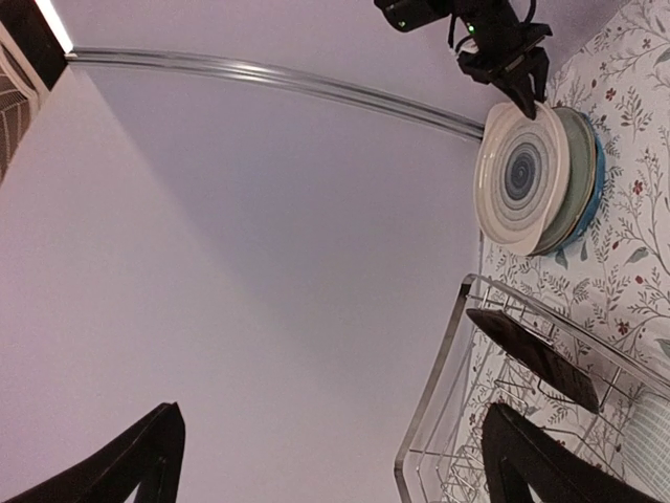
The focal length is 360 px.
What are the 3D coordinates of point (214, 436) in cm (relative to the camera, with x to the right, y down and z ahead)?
(-18.0, 29.0, 47.4)

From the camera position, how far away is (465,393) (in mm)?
512

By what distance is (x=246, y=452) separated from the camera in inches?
18.69

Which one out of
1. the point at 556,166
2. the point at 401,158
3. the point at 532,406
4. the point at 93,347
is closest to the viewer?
the point at 556,166

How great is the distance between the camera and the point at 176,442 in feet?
0.289

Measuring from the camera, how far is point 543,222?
333mm

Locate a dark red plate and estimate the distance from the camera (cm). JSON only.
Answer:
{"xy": [534, 355], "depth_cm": 21.8}

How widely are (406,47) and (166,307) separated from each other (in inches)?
22.46

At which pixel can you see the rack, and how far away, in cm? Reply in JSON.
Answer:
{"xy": [440, 388], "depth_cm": 54.3}

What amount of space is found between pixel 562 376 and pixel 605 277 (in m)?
0.155

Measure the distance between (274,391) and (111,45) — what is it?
0.763 m

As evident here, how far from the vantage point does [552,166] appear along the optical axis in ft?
1.092

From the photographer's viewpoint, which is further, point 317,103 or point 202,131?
point 317,103

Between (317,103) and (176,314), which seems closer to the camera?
(176,314)

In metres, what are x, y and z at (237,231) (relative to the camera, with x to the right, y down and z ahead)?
(-0.152, -0.025, 0.561)

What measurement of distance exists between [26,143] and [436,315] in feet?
2.866

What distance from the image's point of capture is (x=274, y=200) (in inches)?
22.97

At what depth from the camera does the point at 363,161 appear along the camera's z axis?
0.627m

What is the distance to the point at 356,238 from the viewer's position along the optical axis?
1.928 ft
